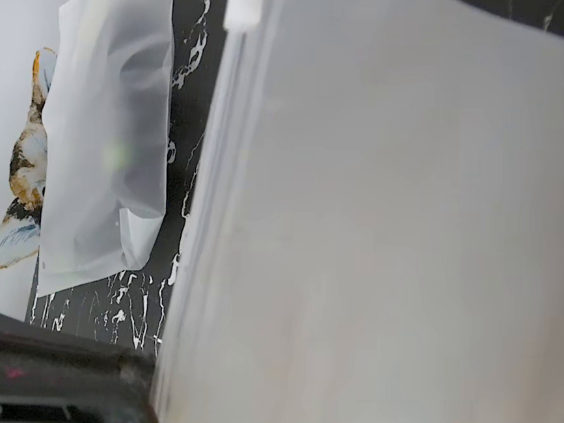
### Is the surface at <53, 302> nearer the camera than the surface at <177, 36> is? (yes/no)
No.

### Camera distance of the surface at <41, 166>?
Close to 22.5 inches.

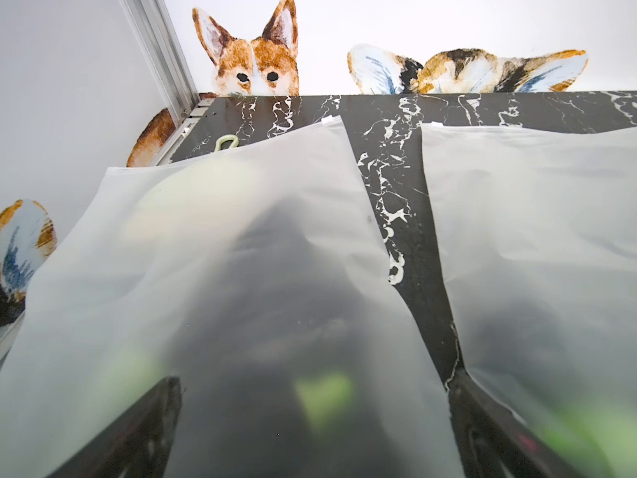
### Is the surface at <395, 16> nearer the camera than the surface at <433, 331> is? (yes/no)
No.

### Camera distance of the surface at <29, 267>?
Close to 10.4 inches.

